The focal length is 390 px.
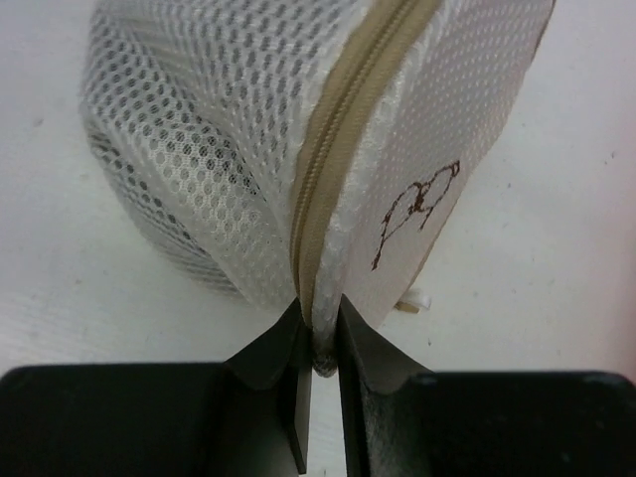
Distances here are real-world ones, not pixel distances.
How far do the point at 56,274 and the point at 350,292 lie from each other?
0.149 metres

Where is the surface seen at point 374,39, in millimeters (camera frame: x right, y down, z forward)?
(12, -52, 98)

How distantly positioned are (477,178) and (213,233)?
172 millimetres

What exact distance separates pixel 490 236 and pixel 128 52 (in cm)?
21.1

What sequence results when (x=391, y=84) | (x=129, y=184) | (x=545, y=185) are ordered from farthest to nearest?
(x=545, y=185) > (x=129, y=184) > (x=391, y=84)

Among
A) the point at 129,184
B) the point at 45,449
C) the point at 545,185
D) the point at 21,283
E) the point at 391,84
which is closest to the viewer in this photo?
the point at 45,449

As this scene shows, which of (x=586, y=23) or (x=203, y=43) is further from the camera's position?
(x=586, y=23)

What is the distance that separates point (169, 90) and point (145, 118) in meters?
0.013

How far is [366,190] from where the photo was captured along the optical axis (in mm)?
105

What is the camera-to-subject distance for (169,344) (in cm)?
19.9

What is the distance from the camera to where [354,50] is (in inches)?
3.85

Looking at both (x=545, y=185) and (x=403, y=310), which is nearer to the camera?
(x=403, y=310)

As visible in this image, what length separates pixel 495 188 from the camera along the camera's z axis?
0.801ft

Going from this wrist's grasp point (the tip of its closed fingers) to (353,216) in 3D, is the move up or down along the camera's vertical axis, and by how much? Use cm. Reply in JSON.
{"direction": "up", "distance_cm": 2.5}

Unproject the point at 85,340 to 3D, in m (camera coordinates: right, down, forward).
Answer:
(-0.118, 0.047, 0.191)

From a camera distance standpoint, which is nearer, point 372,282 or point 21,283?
point 372,282

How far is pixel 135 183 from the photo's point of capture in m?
0.146

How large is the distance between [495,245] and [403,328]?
0.257 ft

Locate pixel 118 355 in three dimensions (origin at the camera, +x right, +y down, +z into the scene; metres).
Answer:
(-0.104, 0.055, 0.194)

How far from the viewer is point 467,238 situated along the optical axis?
0.238 m

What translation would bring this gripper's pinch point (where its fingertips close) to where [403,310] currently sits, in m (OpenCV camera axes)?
(0.047, 0.020, 0.079)

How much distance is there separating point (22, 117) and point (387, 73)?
0.619 feet

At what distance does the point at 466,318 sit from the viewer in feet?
0.774

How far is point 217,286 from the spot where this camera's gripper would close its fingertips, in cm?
7.2

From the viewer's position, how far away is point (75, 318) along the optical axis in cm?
19.0

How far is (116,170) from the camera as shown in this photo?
5.82 inches

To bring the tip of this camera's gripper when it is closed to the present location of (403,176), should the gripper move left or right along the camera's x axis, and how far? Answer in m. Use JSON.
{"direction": "right", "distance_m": 0.027}
